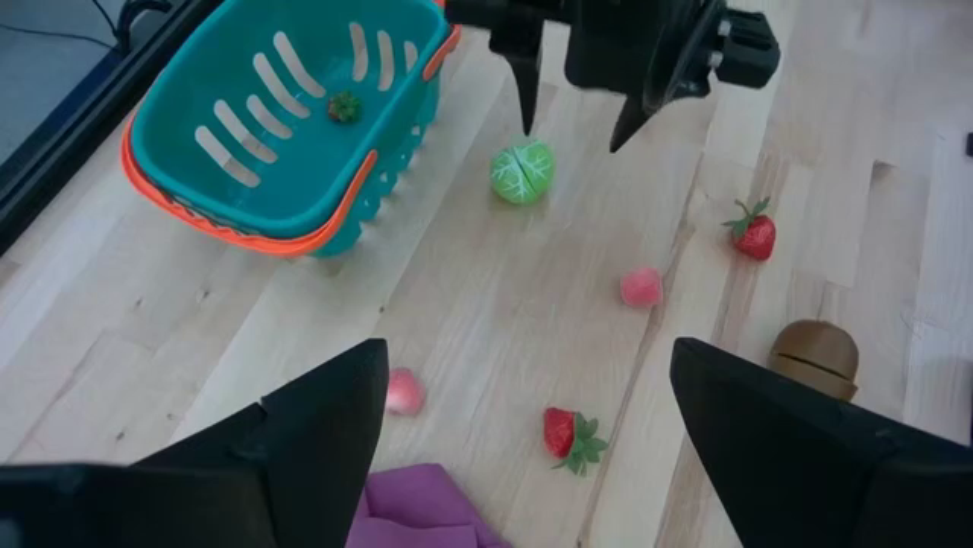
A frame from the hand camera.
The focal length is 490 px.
xyz of the green ball relative to the camera, in cm, axes x right, y down, z forward.
(2.4, -8.5, 37.6)
